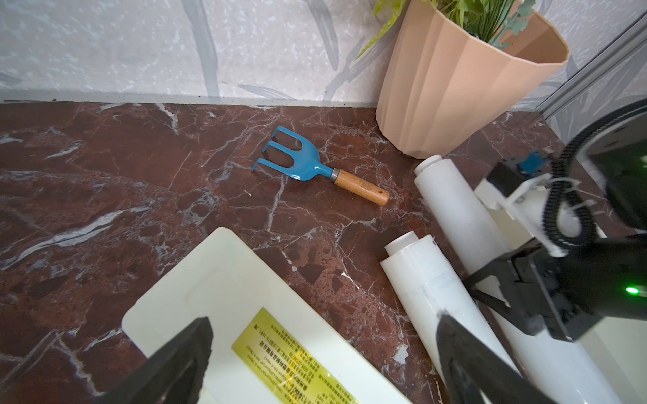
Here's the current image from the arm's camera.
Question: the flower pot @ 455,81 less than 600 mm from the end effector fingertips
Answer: Yep

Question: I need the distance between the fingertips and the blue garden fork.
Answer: Around 243 mm, I'd say.

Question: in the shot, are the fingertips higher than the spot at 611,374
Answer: Yep.

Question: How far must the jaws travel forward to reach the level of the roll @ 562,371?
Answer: 58 mm in the pointing direction.

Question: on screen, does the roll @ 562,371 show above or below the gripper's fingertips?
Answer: The roll @ 562,371 appears below the gripper's fingertips in the image.

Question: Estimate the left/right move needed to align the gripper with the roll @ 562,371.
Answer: 225 mm to the right or so.

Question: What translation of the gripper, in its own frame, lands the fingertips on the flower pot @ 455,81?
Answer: Move the gripper 157 mm to the right, 85 mm up and 235 mm forward.

